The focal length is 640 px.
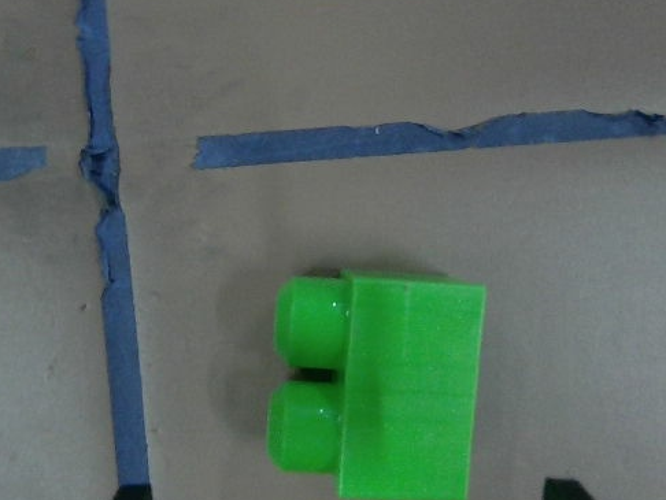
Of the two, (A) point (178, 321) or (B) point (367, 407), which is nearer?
(B) point (367, 407)

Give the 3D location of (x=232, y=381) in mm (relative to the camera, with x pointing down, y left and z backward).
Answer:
(43, 33, -205)

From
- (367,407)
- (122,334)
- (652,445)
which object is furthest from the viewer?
(652,445)

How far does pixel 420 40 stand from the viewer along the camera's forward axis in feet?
0.675

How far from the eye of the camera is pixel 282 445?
0.590 feet

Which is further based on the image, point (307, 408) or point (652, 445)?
point (652, 445)

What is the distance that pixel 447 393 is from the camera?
17.9 cm

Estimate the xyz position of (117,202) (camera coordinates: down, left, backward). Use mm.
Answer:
(-15, 68, -197)

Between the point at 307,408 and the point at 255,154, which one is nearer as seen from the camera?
the point at 307,408

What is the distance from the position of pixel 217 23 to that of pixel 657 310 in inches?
6.79

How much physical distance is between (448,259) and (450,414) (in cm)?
5.4

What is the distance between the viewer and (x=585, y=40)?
212 mm

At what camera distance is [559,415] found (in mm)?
219

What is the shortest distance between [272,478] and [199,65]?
0.444 ft

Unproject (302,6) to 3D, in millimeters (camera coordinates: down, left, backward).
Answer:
(-76, 10, -201)

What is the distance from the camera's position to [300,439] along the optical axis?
0.178 metres

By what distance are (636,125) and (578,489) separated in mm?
129

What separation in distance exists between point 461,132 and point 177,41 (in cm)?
9.4

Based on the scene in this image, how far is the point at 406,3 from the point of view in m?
0.205

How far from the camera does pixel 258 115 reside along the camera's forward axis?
0.659 feet

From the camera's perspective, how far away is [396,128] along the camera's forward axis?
20.6cm

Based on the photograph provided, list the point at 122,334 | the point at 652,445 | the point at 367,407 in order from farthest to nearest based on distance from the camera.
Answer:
the point at 652,445 > the point at 122,334 > the point at 367,407
